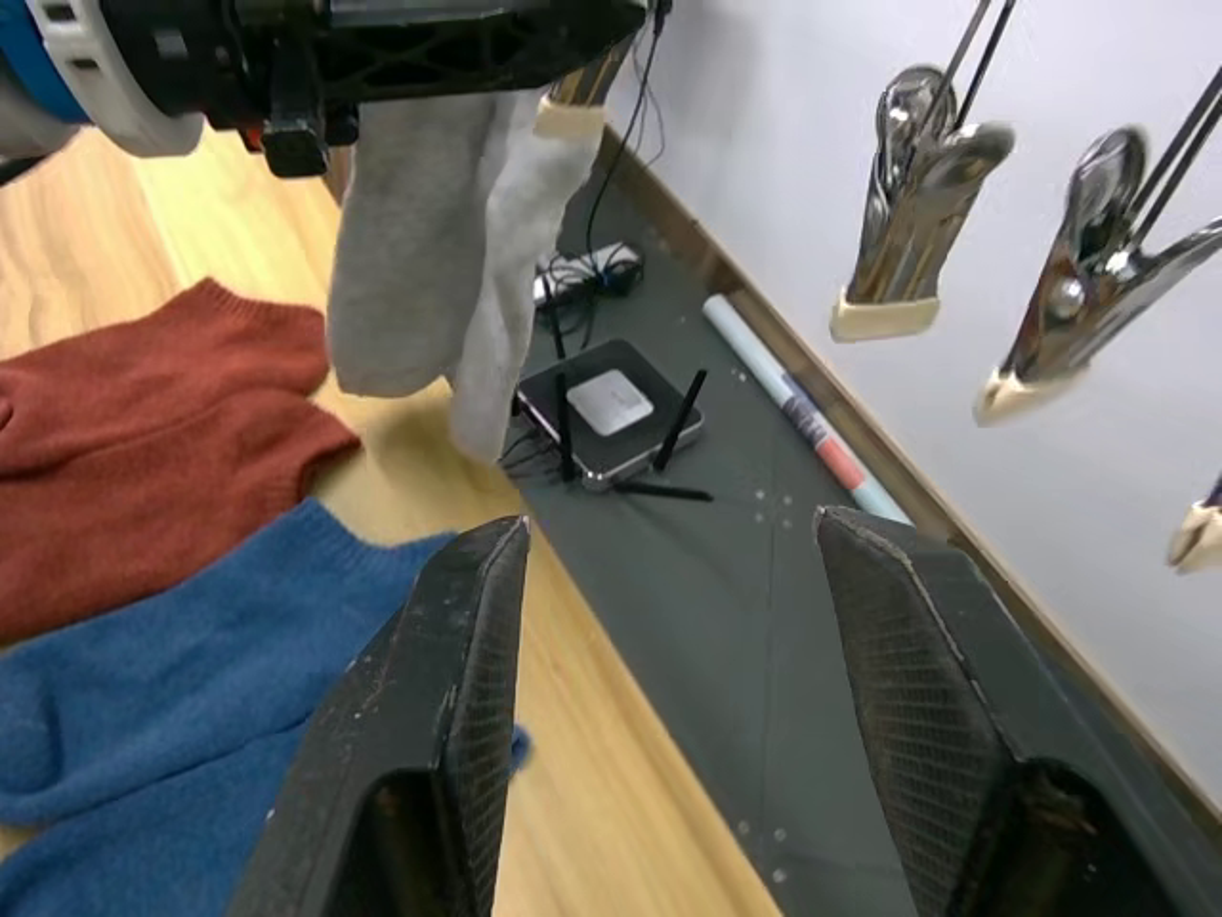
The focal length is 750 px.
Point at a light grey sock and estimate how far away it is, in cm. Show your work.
Position in the image: (409, 249)
Edges: (341, 230), (482, 255)
Apparent span = √((482 - 341)² + (255 - 230)²) = 143 px
Physical span ≈ 5.2 cm
Distance from the camera = focal length · physical span / apparent span = 750 · 5.2 / 143 = 27.3 cm
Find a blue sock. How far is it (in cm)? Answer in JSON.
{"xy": [125, 698], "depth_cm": 26.8}
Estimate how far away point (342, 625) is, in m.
0.301
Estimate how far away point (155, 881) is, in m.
0.233
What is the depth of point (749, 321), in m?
1.379
